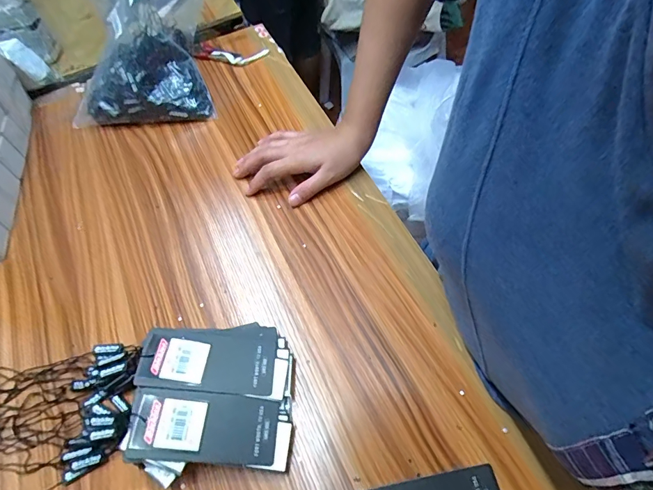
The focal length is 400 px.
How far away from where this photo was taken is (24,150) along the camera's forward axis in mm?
530

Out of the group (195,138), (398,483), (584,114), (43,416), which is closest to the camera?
(584,114)

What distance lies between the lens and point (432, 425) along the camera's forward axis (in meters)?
0.334

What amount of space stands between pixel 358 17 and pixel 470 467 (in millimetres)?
1177

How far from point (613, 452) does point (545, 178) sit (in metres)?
0.129

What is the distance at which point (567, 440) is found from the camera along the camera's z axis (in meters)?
0.205

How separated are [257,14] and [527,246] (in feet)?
3.856

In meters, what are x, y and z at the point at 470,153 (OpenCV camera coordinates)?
(0.083, -0.053, 0.232)

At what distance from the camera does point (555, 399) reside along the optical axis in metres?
0.210

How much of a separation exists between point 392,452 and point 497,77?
0.932ft

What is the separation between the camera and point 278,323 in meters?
0.388

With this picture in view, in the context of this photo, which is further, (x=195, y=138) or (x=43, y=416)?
(x=195, y=138)

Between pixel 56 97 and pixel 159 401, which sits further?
pixel 56 97

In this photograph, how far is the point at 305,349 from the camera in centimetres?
37.3

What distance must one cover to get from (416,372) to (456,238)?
0.508ft

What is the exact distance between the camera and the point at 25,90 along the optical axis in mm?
562

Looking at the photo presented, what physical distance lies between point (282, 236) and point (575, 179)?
306 mm

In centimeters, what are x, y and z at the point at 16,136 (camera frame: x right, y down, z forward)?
(-39.9, -14.0, 51.5)

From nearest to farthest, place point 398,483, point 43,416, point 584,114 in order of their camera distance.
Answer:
point 584,114 → point 398,483 → point 43,416

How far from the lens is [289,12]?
4.149 ft

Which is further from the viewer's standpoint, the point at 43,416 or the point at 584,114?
the point at 43,416

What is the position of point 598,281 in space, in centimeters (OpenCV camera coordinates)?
(12.4, 1.7, 18.2)

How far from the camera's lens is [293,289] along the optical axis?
1.330 feet
